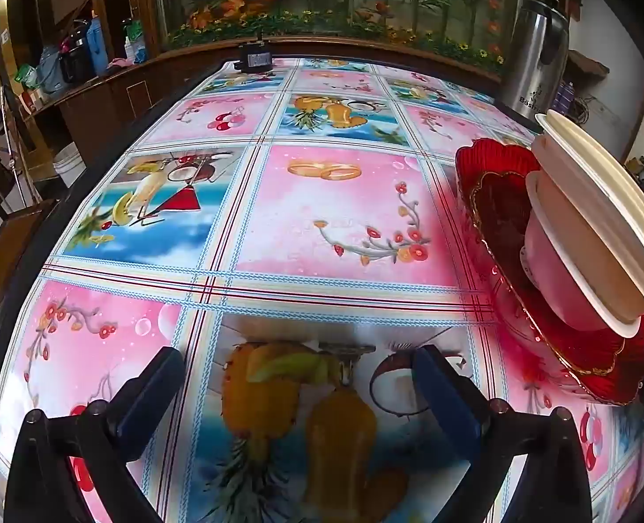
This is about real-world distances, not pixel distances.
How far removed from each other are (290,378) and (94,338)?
0.108 m

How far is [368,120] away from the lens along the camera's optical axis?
10.16 inches

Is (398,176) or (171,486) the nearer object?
(171,486)

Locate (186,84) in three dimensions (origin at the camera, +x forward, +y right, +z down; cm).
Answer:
(35.3, -22.4, -31.1)

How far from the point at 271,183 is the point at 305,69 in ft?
1.169

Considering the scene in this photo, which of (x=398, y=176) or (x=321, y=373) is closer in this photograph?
(x=321, y=373)

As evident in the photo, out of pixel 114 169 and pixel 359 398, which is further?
pixel 114 169

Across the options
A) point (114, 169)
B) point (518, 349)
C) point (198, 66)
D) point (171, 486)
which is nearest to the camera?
point (171, 486)

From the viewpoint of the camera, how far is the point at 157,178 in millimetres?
183

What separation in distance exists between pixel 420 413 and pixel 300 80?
0.421 m

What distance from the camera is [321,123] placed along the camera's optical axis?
245 mm

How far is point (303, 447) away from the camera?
0.291 ft

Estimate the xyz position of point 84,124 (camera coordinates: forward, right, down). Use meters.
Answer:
(0.867, -1.213, -0.745)

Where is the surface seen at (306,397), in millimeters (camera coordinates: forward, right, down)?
(101, -5, 56)

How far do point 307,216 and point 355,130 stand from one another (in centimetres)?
13.2

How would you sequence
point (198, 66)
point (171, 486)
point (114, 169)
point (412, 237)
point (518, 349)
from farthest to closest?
point (198, 66) > point (114, 169) > point (412, 237) > point (518, 349) > point (171, 486)

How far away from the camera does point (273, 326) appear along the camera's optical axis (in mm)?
120

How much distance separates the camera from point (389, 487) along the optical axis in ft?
0.258

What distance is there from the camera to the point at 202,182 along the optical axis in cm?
18.0

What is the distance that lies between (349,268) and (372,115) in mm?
213

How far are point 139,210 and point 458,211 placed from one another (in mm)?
230

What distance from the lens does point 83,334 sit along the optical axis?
10.2cm

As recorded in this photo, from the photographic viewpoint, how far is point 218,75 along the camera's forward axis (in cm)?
37.8
